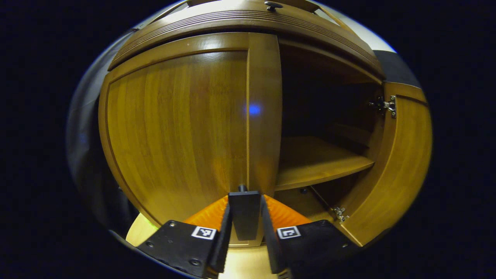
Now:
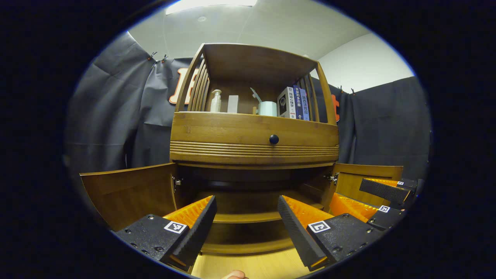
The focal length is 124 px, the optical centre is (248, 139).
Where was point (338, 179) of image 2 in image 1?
[397, 108]
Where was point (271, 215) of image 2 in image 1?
[293, 173]
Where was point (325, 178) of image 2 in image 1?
[374, 107]
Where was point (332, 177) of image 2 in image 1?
[387, 104]
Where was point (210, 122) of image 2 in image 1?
out of view
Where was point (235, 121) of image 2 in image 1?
out of view
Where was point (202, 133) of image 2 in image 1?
out of view
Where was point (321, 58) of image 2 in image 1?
out of view
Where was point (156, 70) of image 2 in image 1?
out of view
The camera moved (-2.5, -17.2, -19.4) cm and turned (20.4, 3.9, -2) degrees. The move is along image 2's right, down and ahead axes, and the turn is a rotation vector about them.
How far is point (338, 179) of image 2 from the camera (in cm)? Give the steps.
In image 1: (397, 108)
Lens distortion: too large to triangulate
Depth ≈ 30.4 cm
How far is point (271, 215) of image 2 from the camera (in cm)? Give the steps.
In image 1: (293, 173)
Lens distortion: too large to triangulate
Depth ≈ 33.5 cm
